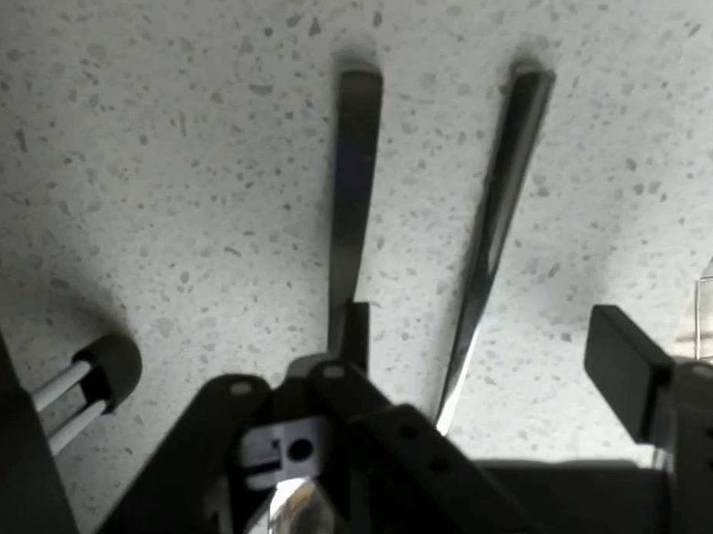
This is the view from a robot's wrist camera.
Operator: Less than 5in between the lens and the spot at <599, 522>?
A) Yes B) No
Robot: A
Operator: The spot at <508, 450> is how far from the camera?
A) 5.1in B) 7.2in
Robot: B
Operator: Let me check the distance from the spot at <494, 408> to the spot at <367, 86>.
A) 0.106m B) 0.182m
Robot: A
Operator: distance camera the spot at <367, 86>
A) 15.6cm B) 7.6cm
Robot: A
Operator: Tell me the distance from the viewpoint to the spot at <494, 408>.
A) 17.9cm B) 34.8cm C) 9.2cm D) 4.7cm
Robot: A
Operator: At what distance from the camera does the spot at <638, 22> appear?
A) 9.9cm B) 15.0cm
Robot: B
